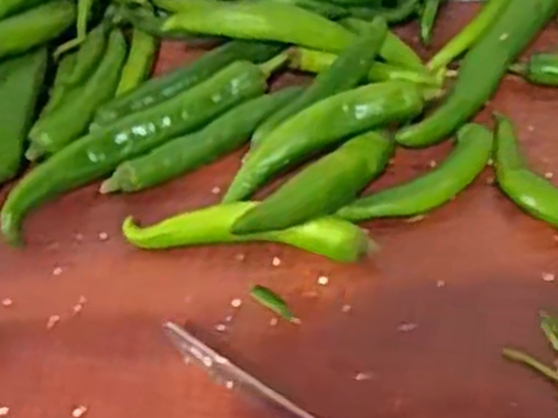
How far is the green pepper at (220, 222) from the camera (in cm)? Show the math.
Opposite edges: (122, 222), (372, 240)
True size ≈ 13.4 cm
Apparent size = √((372 − 122)² + (240 − 222)²) = 251 px
Focal length ≈ 860 px
Distance from the camera = focal length × true size ÷ apparent size = 860 × 13.4 ÷ 251 = 45.9 cm
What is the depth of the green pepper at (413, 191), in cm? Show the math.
Opposite edges: (352, 221), (490, 129)
True size ≈ 9.0 cm
Apparent size = √((490 − 352)² + (221 − 129)²) = 166 px
Distance from the camera = focal length × true size ÷ apparent size = 860 × 9.0 ÷ 166 = 46.6 cm
